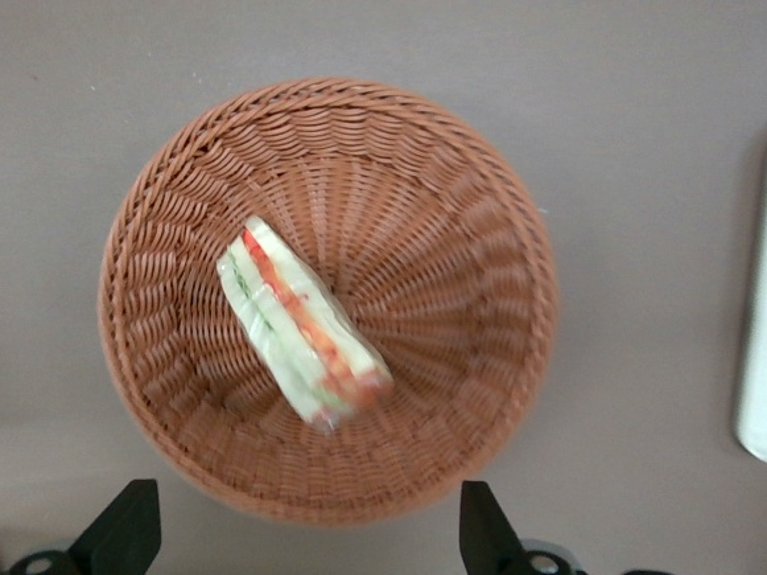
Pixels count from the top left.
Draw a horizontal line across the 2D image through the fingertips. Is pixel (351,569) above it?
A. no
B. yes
A
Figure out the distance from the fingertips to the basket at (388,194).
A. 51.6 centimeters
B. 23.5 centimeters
B
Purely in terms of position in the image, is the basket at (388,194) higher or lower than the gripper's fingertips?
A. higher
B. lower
A
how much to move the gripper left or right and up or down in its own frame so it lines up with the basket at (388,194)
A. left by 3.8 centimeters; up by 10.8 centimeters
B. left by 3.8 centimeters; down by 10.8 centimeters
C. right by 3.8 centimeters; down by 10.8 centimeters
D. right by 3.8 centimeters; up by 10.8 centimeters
D
